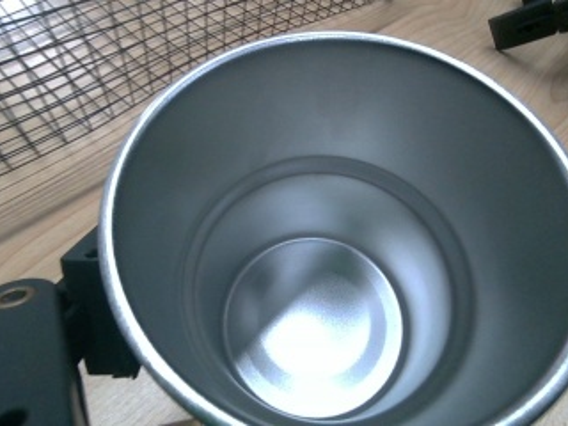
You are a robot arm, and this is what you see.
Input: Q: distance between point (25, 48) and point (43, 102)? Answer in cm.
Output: Around 5.6 cm.
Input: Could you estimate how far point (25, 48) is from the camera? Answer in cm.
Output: Around 24.7 cm.
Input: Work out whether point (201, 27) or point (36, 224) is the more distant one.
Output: Point (201, 27).
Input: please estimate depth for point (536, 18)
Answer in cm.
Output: Around 24.7 cm.
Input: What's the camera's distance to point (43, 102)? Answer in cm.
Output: Around 22.0 cm.
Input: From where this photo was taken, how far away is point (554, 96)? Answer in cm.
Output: Around 25.1 cm.
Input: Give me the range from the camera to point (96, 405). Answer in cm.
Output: Around 14.0 cm.
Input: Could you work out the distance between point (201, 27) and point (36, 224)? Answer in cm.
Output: Around 16.8 cm.
